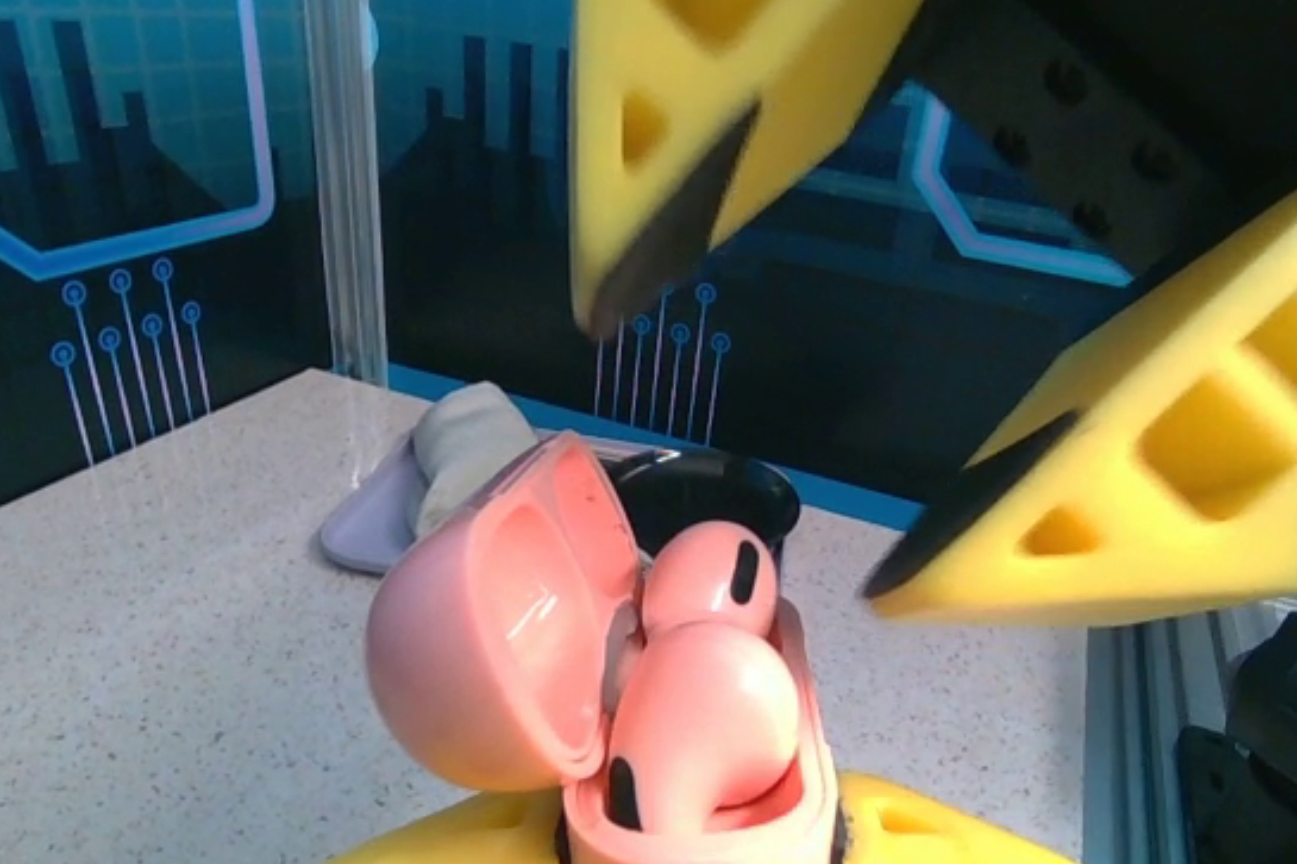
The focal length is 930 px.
Toward the salmon-pink charging case at x=498, y=634: must the earbud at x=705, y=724 shift left or right in the frame?
Answer: Left
Would the earbud turn out too wide for fingers spreading to 3 cm? Yes or no?
Answer: No
